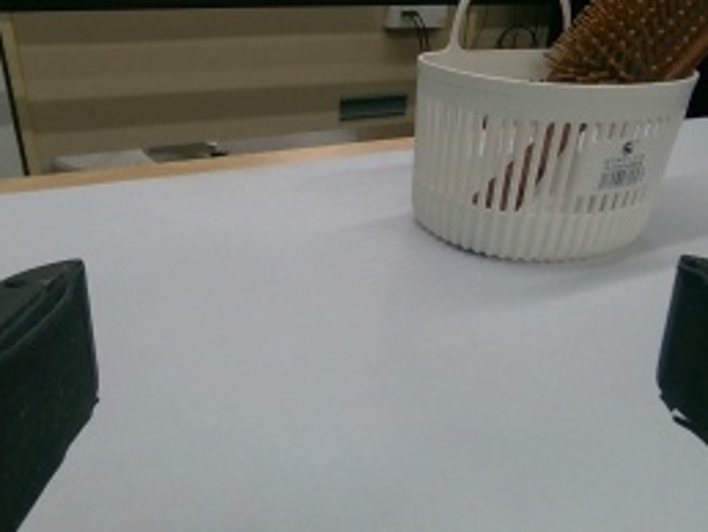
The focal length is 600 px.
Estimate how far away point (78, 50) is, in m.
1.317
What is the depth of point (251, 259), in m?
0.337
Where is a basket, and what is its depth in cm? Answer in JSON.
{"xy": [541, 154], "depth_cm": 30.6}
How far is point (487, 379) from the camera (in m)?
0.245
